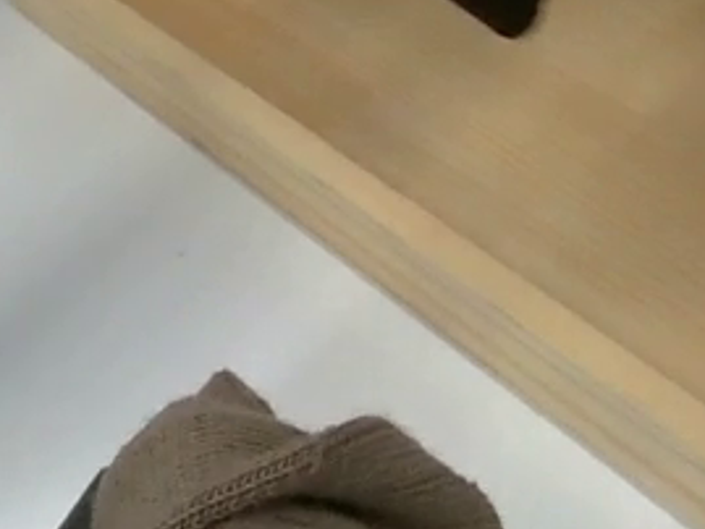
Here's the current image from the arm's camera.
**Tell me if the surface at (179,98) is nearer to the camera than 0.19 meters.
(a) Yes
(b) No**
b

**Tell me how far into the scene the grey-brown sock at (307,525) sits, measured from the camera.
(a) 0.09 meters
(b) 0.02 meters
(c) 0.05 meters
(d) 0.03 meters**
a

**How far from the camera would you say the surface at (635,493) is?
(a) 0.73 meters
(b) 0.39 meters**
b

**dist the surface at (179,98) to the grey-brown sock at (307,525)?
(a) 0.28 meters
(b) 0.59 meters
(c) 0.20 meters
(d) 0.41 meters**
d

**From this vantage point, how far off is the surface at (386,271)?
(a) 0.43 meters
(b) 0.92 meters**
a

